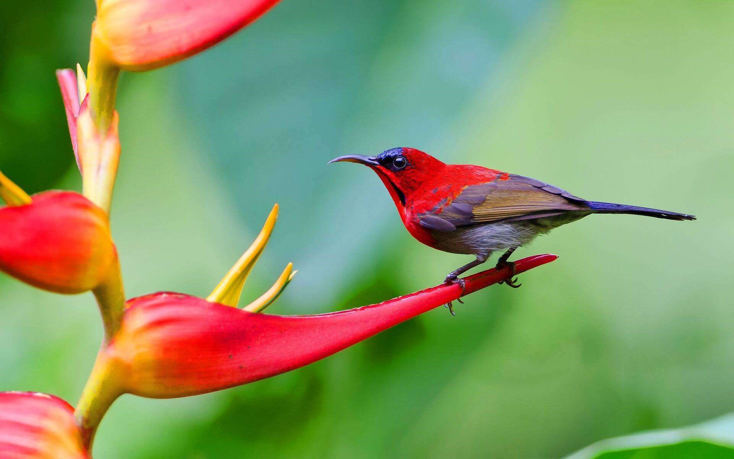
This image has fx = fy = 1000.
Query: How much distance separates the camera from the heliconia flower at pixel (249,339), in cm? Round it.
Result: 30 cm or so.
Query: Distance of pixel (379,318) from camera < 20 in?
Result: Yes
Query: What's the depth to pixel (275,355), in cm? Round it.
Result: 30 cm from the camera.
